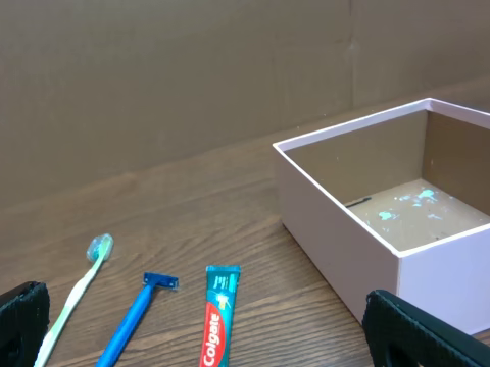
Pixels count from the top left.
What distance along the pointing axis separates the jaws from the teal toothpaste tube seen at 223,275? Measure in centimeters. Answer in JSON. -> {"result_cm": 18.7}
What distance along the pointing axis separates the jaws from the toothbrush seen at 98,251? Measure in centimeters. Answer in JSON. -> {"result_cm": 26.0}
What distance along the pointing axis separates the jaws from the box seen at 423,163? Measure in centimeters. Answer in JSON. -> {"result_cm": 29.6}
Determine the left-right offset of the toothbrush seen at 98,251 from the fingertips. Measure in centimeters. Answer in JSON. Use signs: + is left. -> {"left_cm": 13.3}
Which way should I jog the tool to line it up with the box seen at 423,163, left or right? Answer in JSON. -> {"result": "right"}
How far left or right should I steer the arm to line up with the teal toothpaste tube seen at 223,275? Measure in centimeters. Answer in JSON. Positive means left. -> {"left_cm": -1.8}
